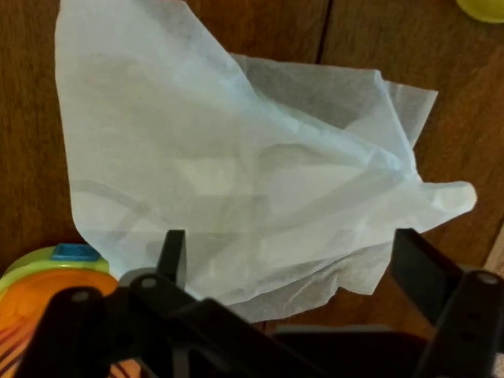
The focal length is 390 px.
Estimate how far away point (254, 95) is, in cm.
18.2
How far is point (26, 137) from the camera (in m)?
0.189
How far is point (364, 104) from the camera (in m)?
0.189
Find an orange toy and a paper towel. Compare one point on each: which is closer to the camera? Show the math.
Orange toy: at (29, 299), depth ≈ 17.5 cm
Paper towel: at (216, 157), depth ≈ 19.6 cm
Comparison: 17.5 < 19.6
Closer: orange toy
